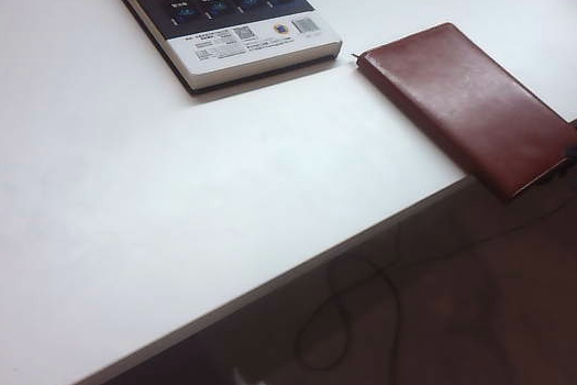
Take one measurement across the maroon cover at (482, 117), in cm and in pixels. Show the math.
Actual span ~ 21.5 cm
Edges: (393, 42), (547, 172)
Span in pixels = sqrt((547 - 393)**2 + (172 - 42)**2) = 202 px
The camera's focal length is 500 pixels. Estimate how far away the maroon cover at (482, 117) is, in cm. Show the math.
Distance from the camera = focal length * actual span / span in pixels = 500 * 21.5 / 202 = 53.2 cm
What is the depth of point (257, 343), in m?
1.126
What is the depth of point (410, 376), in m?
1.163
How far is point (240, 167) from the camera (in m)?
0.429
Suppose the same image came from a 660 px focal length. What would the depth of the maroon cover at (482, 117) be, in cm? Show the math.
Distance from the camera = focal length * actual span / span in pixels = 660 * 21.5 / 202 = 70.2 cm
